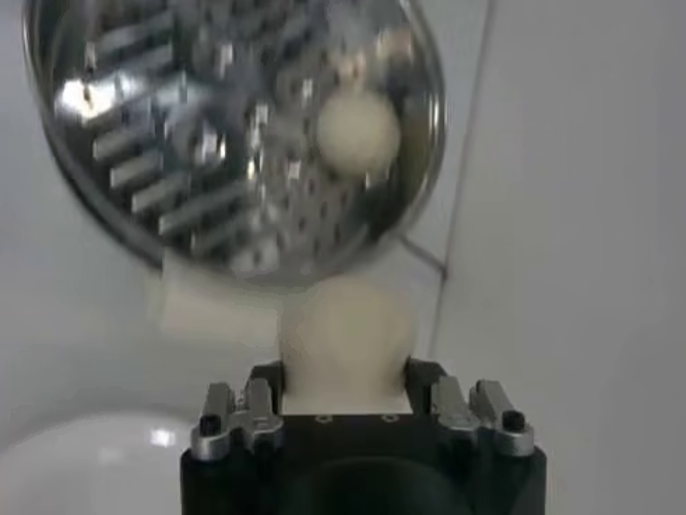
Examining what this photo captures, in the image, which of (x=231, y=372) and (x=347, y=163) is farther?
(x=231, y=372)

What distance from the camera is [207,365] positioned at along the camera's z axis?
0.480 metres

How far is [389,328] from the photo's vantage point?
0.232 m

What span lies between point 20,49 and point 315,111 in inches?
12.14

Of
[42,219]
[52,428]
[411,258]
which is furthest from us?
[411,258]

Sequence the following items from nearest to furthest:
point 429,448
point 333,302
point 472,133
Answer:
point 429,448 → point 333,302 → point 472,133

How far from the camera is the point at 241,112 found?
0.376 metres

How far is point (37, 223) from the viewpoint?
429mm

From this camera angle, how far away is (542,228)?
20.74 inches

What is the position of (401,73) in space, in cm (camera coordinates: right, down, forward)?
(5.0, -15.6, 39.7)

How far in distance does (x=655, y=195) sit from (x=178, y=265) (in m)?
0.428

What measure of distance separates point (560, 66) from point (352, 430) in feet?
1.932

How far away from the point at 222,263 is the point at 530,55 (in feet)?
1.733

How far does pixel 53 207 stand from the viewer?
437mm

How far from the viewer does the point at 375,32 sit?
40.4 centimetres

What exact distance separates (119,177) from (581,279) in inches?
16.97

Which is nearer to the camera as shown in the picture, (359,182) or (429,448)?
(429,448)

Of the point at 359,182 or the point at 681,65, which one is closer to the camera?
the point at 359,182

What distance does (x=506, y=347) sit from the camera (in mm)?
506

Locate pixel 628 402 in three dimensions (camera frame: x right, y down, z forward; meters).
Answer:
(0.238, 0.121, 0.389)

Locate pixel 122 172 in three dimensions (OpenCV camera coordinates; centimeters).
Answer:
(-16.0, -6.1, 32.7)

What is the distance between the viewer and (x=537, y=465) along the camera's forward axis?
14.5cm

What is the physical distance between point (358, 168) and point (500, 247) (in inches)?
9.96
